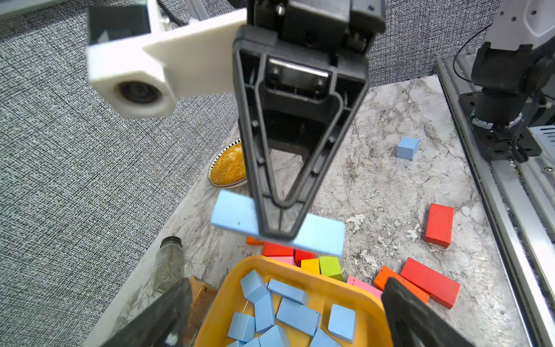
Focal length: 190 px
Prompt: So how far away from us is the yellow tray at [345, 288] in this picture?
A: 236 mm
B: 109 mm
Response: A

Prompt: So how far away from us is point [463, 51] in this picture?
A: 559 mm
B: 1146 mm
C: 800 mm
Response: A

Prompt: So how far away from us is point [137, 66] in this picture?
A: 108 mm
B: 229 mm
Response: A

